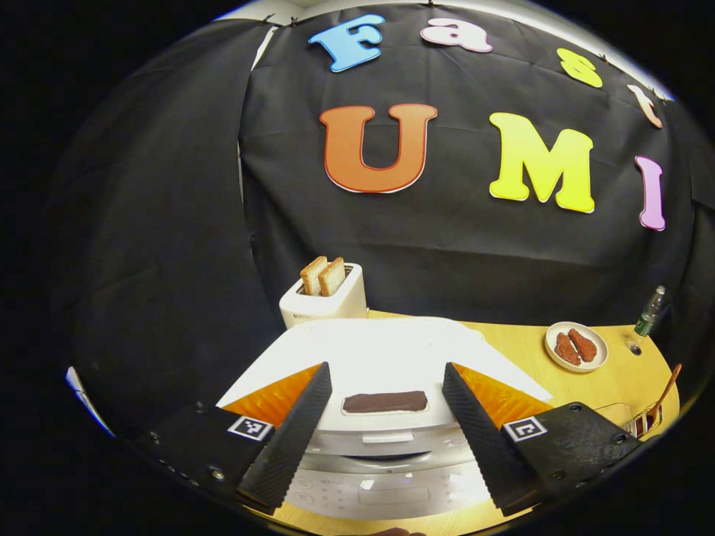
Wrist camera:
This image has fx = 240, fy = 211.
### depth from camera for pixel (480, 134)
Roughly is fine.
About 46 centimetres.

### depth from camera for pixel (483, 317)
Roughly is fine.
About 64 centimetres.

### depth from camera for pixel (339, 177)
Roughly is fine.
About 60 centimetres.

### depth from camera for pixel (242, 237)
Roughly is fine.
About 67 centimetres.

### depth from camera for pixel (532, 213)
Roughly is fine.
About 49 centimetres.

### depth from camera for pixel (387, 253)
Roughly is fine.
About 64 centimetres.

